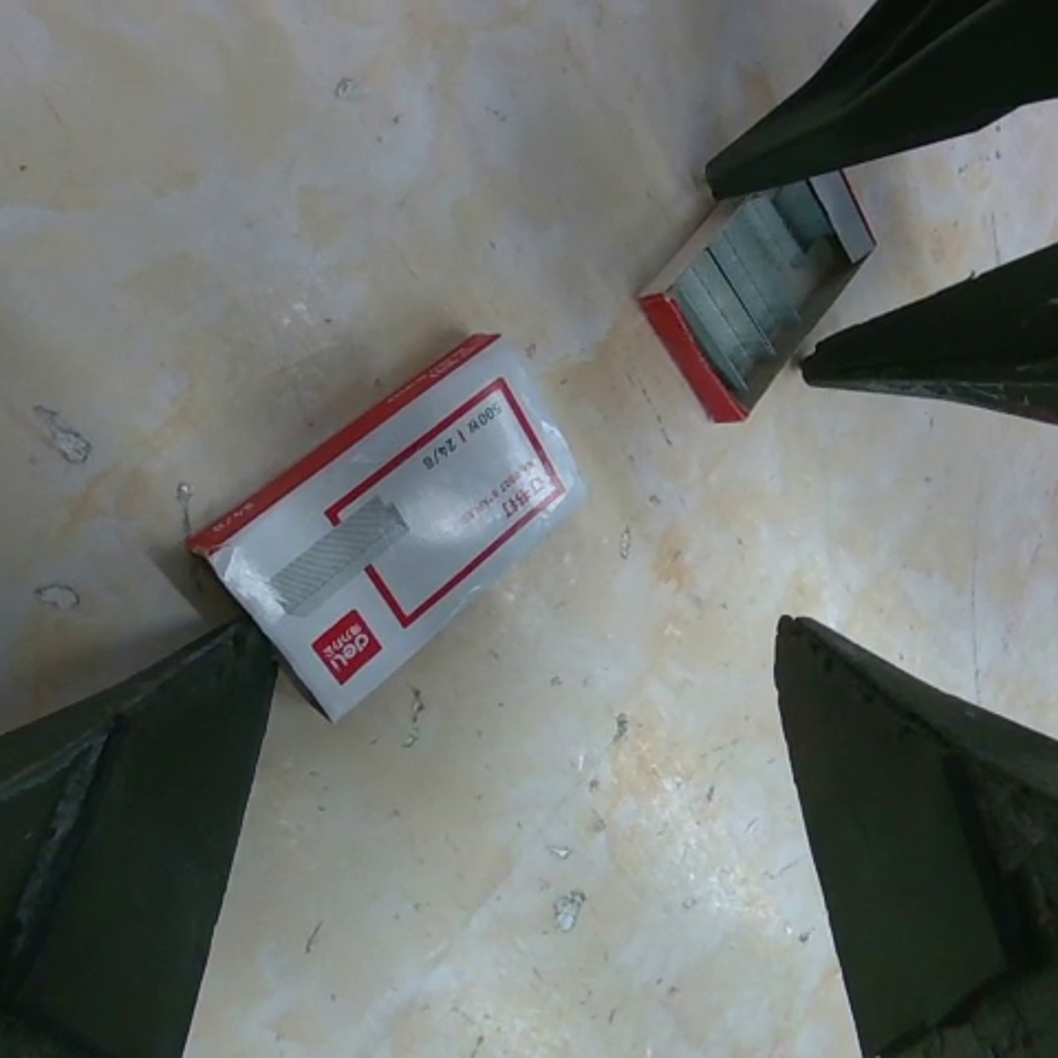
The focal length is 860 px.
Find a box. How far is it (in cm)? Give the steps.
Pixel: (371, 541)
Edge pixels: (263, 629), (543, 408)
Span in pixels = √((543 − 263)² + (629 − 408)²) = 357 px
True span ≈ 6.6 cm
Depth = focal length × true span ÷ span in pixels = 860 × 6.6 ÷ 357 = 15.9 cm
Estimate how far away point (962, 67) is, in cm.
13.8
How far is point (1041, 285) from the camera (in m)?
0.188
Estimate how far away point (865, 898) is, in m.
0.109
